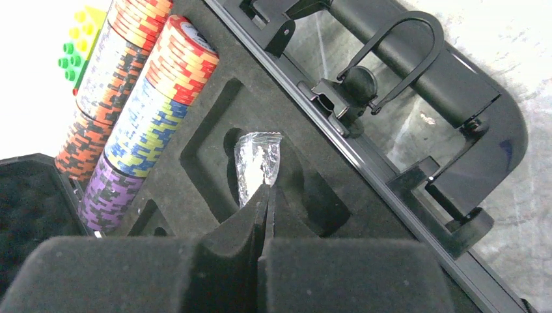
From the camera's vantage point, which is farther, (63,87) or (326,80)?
(63,87)

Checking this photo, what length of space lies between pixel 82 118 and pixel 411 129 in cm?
22.1

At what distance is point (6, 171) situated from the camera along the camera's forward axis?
240 mm

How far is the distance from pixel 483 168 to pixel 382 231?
0.047m

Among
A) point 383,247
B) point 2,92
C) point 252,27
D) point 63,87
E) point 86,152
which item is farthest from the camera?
point 2,92

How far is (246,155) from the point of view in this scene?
15.3 centimetres

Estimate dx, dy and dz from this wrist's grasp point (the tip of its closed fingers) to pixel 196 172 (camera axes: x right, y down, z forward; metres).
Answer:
(-0.047, -0.008, 0.026)

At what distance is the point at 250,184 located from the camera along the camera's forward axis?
15.1cm

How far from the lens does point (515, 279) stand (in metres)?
0.135

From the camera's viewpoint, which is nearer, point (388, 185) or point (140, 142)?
point (388, 185)

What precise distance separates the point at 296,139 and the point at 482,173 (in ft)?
0.248

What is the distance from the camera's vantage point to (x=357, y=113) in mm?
129

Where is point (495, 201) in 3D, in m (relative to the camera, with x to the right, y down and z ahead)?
(0.105, 0.022, 0.136)

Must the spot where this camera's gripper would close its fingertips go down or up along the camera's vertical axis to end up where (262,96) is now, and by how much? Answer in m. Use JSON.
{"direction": "up", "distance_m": 0.047}

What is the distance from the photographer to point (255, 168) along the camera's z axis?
0.150 meters

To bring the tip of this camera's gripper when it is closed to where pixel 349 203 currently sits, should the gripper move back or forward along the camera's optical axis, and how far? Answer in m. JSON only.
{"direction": "back", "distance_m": 0.030}

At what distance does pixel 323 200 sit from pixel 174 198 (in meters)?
0.097

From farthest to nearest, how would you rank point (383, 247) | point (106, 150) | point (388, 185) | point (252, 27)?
point (106, 150), point (252, 27), point (388, 185), point (383, 247)

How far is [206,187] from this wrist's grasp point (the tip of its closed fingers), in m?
0.046

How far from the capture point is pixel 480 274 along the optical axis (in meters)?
0.112

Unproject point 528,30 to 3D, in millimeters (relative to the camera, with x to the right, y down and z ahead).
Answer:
(110, -55, 125)

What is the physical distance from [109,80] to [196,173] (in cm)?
8.8

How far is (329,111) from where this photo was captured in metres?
0.125

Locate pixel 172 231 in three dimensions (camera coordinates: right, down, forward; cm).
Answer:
(-7.9, 5.5, 20.3)

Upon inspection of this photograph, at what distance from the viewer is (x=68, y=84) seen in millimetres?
347

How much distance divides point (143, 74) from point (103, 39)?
0.048 meters

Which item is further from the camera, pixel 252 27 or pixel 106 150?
pixel 106 150
